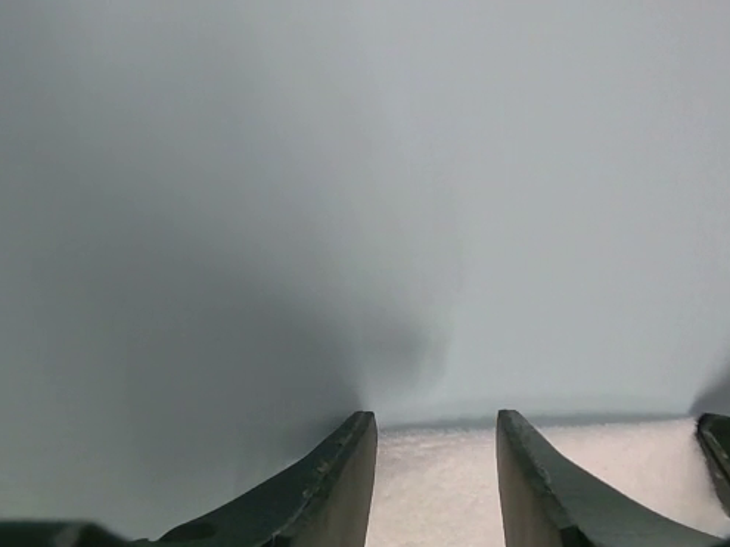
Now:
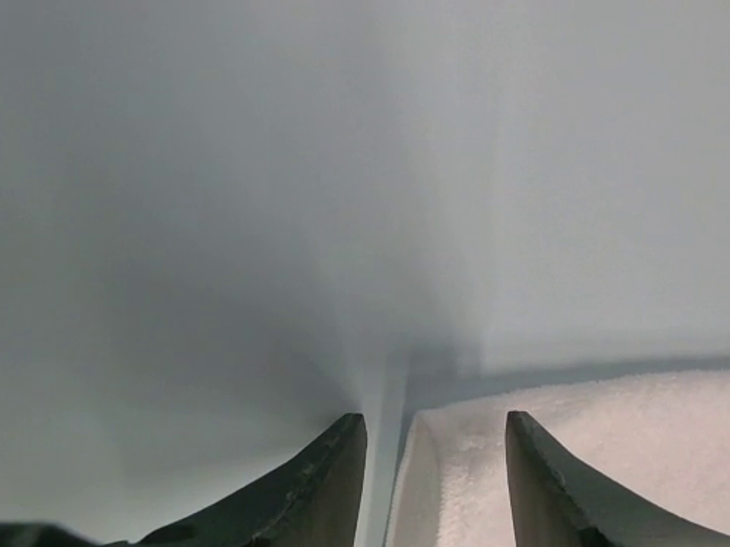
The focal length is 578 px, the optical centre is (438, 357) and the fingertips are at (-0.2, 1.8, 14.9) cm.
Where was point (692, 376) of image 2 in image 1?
[554, 431]
